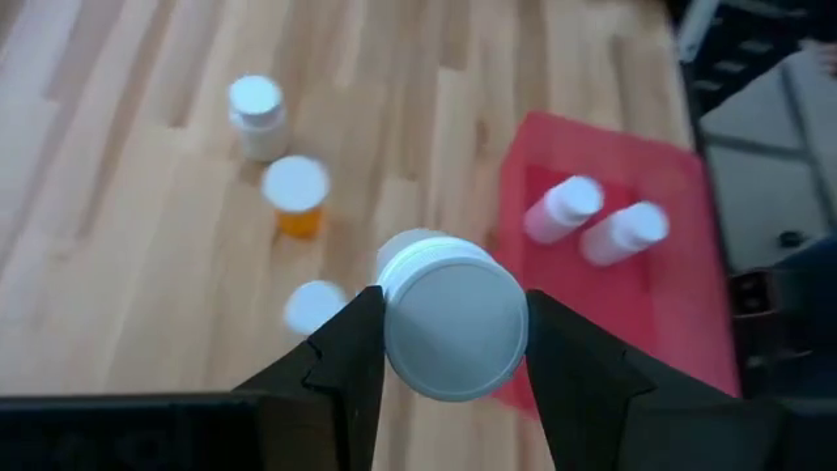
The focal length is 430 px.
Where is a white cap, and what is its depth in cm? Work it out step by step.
Location: (294, 182)
Edge pixels: (262, 184), (328, 184)
Apparent span = 328 − 262 = 66 px
Actual span ≈ 4.7 cm
Depth = focal length × actual span ÷ apparent span = 430 × 4.7 ÷ 66 = 30.6 cm
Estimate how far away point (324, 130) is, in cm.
40.0
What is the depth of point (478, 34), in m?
0.487
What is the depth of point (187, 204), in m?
0.349
